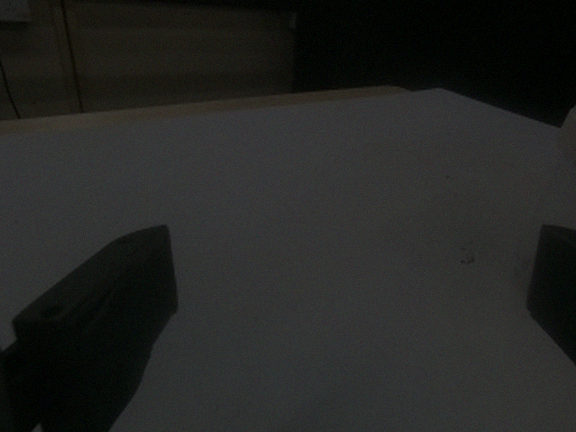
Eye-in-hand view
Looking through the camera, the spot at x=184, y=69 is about 1.578m away.
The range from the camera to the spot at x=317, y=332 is 0.188m.
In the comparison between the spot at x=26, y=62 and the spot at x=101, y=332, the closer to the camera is the spot at x=101, y=332.
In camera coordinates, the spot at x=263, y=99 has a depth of 0.577m.
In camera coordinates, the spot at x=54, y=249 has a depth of 0.220m.
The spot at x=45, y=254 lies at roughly 0.216m from the camera.
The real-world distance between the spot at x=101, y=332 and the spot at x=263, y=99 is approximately 0.546m.
